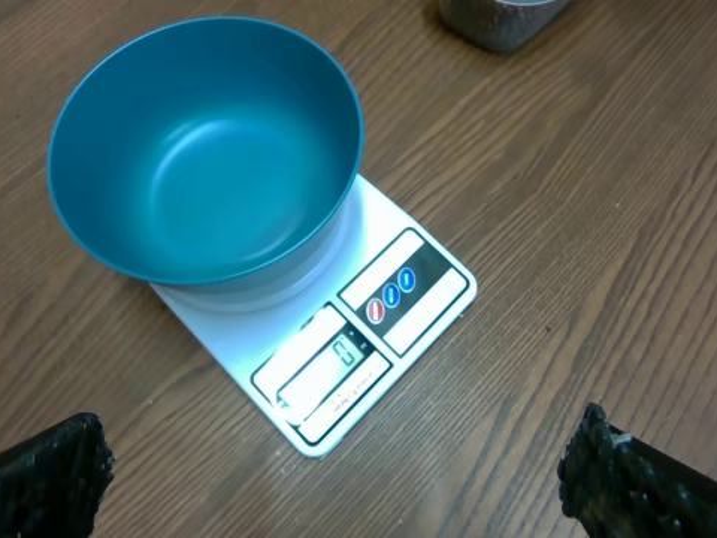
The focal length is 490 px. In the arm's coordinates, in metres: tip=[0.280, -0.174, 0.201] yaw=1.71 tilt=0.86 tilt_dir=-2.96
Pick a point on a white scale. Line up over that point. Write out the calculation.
White scale: pixel (318, 335)
Going straight down, the gripper lands at: (358, 466)
Error right in the picture ~ -0.024 m
Error up in the picture ~ 0.074 m
Picture right, in the arm's axes = (cos(yaw), sin(yaw)) = (cos(1.71), sin(1.71)) = (-0.139, 0.990)
Picture up, in the arm's axes = (-sin(yaw), cos(yaw)) = (-0.990, -0.139)
Move = error right * picture right + error up * picture up = -0.024 * (-0.139, 0.990) + 0.074 * (-0.990, -0.139) = (-0.070, -0.034) m
New position = tip + move = (0.280, -0.174) + (-0.070, -0.034) = (0.210, -0.208) m
Length of the move = sqrt((-0.070)**2 + (-0.034)**2) = 0.078 m
Already lined up (within 0.02 m)? 0.078 >= 0.02, so no
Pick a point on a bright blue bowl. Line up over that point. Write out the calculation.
Bright blue bowl: pixel (205, 150)
Going straight down, the gripper lands at: (358, 466)
Error right in the picture ~ -0.102 m
Error up in the picture ~ 0.195 m
Picture right, in the arm's axes = (cos(yaw), sin(yaw)) = (cos(1.71), sin(1.71)) = (-0.139, 0.990)
Picture up, in the arm's axes = (-sin(yaw), cos(yaw)) = (-0.990, -0.139)
Move = error right * picture right + error up * picture up = -0.102 * (-0.139, 0.990) + 0.195 * (-0.990, -0.139) = (-0.179, -0.128) m
New position = tip + move = (0.280, -0.174) + (-0.179, -0.128) = (0.101, -0.302) m
Length of the move = sqrt((-0.179)**2 + (-0.128)**2) = 0.220 m
Already lined up (within 0.02 m)? 0.220 >= 0.02, so no
